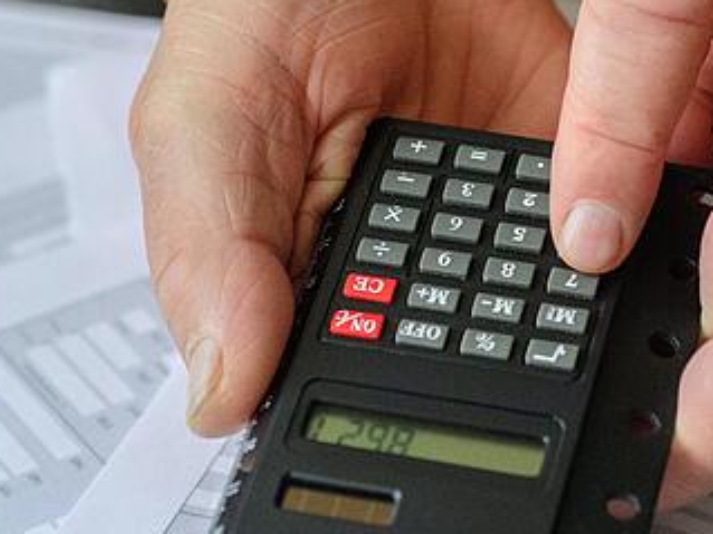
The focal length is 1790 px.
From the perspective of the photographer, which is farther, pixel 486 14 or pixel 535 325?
pixel 486 14

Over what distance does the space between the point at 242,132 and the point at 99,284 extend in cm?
12

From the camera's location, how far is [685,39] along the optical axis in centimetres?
47

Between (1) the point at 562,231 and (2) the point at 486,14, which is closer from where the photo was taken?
(1) the point at 562,231

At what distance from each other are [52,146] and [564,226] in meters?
0.28

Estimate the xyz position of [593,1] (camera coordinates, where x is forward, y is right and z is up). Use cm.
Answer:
(48, 6, 7)

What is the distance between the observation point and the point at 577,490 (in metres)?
0.45

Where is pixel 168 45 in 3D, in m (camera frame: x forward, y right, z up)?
(0.58, -0.06, 0.07)

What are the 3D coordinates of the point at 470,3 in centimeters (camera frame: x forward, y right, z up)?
(63, 4, 9)

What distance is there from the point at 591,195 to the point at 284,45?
5.3 inches

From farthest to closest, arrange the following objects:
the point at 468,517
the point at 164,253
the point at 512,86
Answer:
the point at 512,86
the point at 164,253
the point at 468,517

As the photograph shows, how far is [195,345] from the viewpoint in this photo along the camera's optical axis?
1.61 feet

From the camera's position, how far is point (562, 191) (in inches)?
19.3

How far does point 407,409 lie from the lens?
47cm

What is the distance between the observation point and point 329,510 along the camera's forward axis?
1.47 ft

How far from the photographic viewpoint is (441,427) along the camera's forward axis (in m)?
0.47

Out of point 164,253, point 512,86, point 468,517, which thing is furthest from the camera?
point 512,86

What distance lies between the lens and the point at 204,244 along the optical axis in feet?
1.68

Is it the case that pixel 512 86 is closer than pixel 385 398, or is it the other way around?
pixel 385 398

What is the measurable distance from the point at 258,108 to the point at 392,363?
0.35 feet

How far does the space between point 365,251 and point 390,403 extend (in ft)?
0.19

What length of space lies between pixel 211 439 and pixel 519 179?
0.39ft

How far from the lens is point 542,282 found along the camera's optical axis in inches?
19.7
